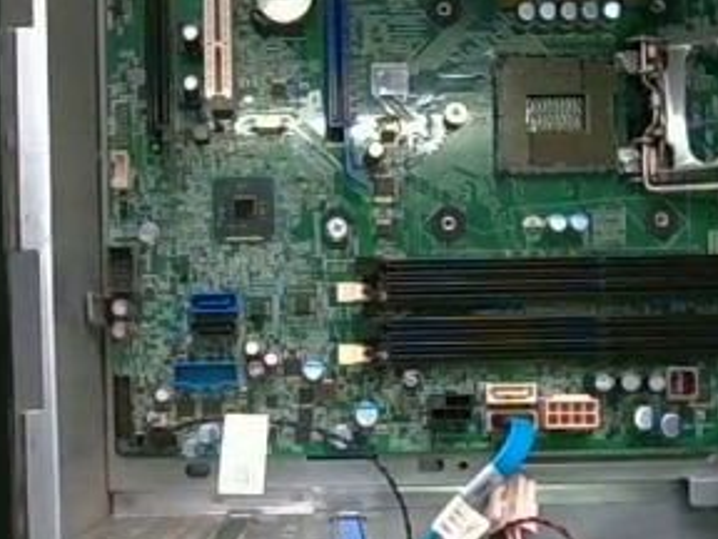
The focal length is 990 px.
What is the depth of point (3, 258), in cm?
19.1
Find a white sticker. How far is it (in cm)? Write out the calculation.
Position in the image: (245, 432)
Edges: (240, 495), (246, 415)
Apparent size = √((246 − 240)² + (495 − 415)²) = 80 px
Real size ≈ 2.4 cm
Depth = focal length × real size ÷ apparent size = 990 × 2.4 ÷ 80 = 29.7 cm
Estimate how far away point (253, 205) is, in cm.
34.2
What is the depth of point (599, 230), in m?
0.345
